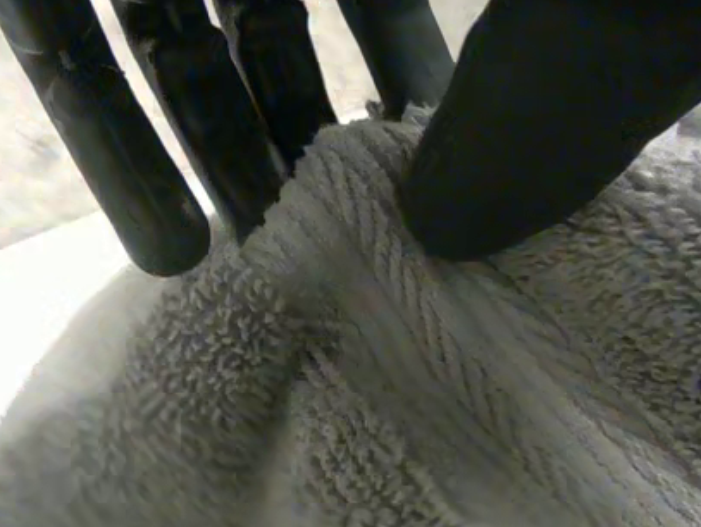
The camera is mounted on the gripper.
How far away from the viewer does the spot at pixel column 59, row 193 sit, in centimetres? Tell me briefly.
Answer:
That's 61.6 cm.
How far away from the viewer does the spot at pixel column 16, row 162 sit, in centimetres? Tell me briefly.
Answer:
That's 58.7 cm.
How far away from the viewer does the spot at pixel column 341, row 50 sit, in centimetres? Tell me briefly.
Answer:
That's 85.9 cm.
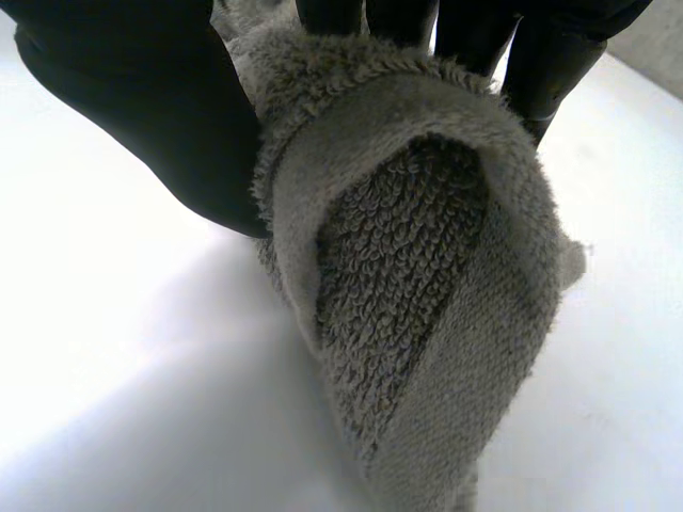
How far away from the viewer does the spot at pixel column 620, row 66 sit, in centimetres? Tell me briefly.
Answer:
That's 54.2 cm.
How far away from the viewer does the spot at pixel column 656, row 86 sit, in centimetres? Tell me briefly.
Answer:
That's 53.9 cm.
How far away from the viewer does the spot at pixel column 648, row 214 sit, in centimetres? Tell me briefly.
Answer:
That's 35.9 cm.
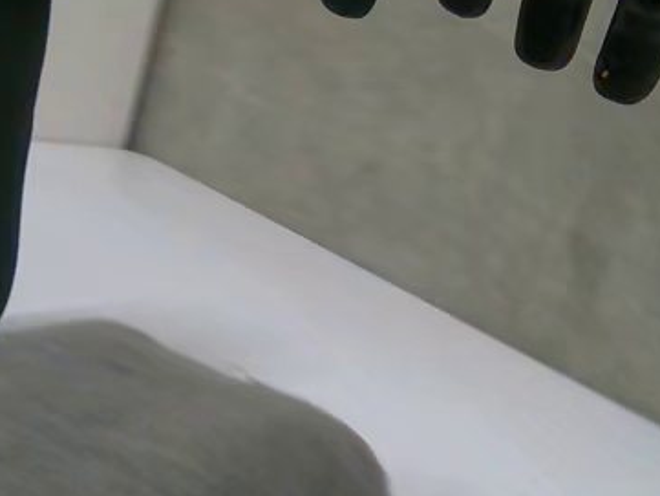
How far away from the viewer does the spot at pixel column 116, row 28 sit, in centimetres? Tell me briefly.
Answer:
That's 87.1 cm.
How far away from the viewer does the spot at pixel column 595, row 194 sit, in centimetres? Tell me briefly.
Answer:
That's 62.8 cm.
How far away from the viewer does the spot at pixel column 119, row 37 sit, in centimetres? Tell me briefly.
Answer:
That's 87.8 cm.
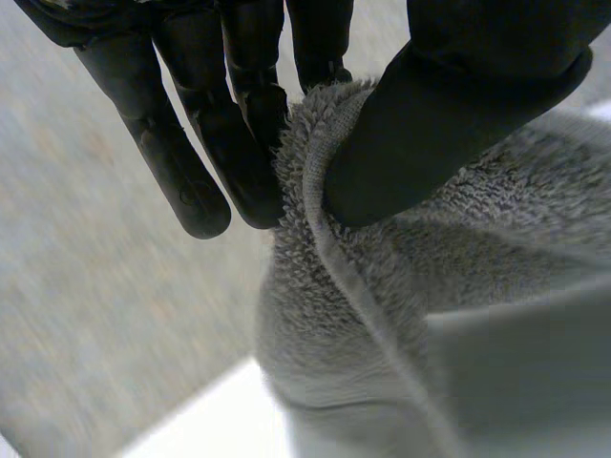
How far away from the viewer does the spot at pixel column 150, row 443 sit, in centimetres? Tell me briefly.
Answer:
That's 53.8 cm.
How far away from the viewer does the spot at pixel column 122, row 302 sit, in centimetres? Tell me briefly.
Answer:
That's 56.2 cm.
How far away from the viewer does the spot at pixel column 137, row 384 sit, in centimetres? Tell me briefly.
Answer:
That's 56.9 cm.
